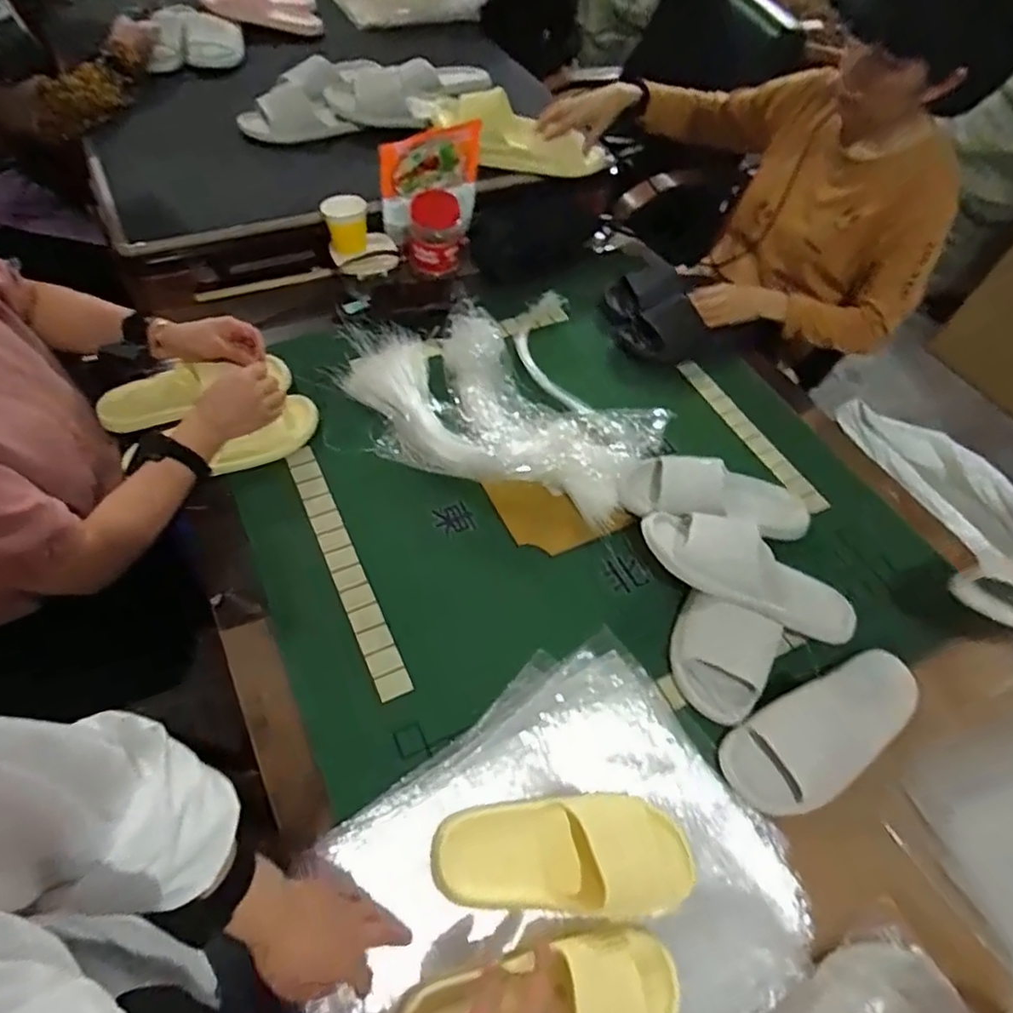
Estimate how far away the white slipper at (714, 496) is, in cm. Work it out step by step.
Opposite edges: (619, 482), (809, 515)
Actual span across the line of sight ≈ 27.2 cm
Apparent span = √((809 − 619)² + (515 − 482)²) = 193 px
Focal length ≈ 640 px
Distance = focal length × actual span ÷ apparent span = 640 × 27.2 ÷ 193 = 90.2 cm
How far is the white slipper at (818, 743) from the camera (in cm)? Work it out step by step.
Opposite edges: (739, 796), (909, 669)
Actual span across the line of sight ≈ 23.8 cm
Apparent span = √((909 − 739)² + (796 − 669)²) = 212 px
Distance = focal length × actual span ÷ apparent span = 640 × 23.8 ÷ 212 = 71.8 cm
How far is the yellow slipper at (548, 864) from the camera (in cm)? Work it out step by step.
Opposite edges: (430, 856), (692, 856)
Actual span across the line of sight ≈ 25.2 cm
Apparent span = 692 − 430 = 262 px
Distance = focal length × actual span ÷ apparent span = 640 × 25.2 ÷ 262 = 61.6 cm
